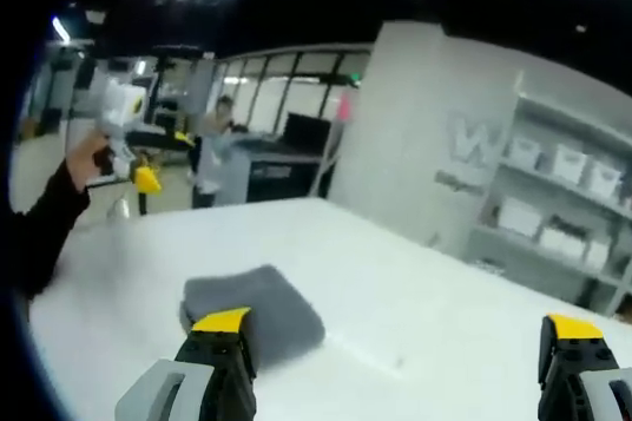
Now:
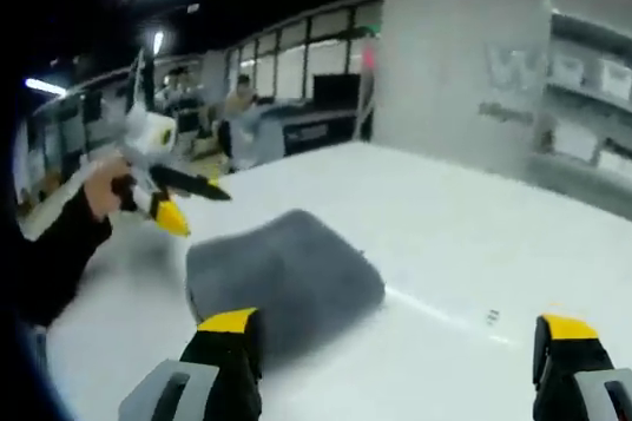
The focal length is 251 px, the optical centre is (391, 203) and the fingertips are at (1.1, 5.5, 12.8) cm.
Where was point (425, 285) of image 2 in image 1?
[355, 334]
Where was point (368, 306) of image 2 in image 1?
[311, 343]
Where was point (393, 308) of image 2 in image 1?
[330, 346]
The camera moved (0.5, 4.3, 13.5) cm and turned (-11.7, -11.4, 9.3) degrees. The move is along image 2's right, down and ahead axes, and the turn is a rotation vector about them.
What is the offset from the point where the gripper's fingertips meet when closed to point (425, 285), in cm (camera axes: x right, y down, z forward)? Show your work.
In image 1: (355, 334)
Lens distortion: too large to triangulate
Estimated depth ≈ 31.7 cm
Right of the camera ≈ 4.4 cm
Down from the camera ≈ 11.0 cm
Offset = (right, down, depth) - fingertips = (4.4, 11.0, 31.7) - (1.1, 5.5, 12.8) = (3.3, 5.5, 18.9) cm
Is that point where the fingertips would close? no
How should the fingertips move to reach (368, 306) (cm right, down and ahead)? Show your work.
In image 1: (311, 343)
Lens distortion: too large to triangulate
Estimated depth ≈ 25.8 cm
Right of the camera ≈ -2.6 cm
Down from the camera ≈ 11.3 cm
Offset = (right, down, depth) - fingertips = (-2.6, 11.3, 25.8) - (1.1, 5.5, 12.8) = (-3.7, 5.8, 13.0) cm
Is that point where the fingertips would close? no
